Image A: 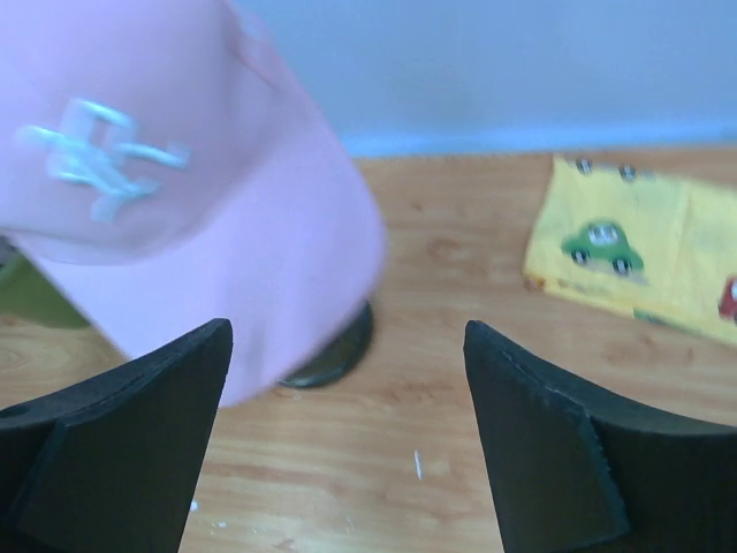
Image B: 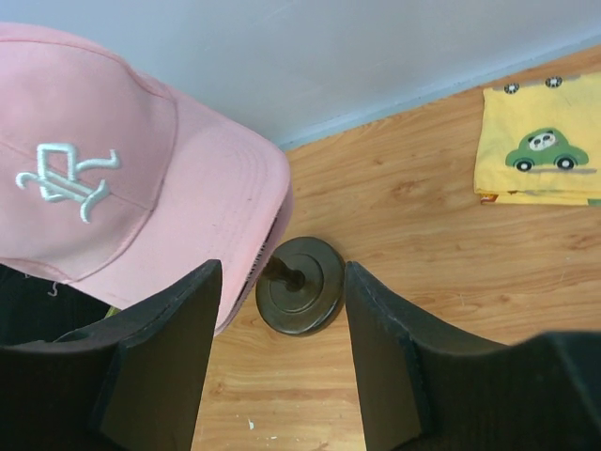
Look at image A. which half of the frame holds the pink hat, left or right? left
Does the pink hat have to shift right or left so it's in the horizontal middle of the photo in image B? right
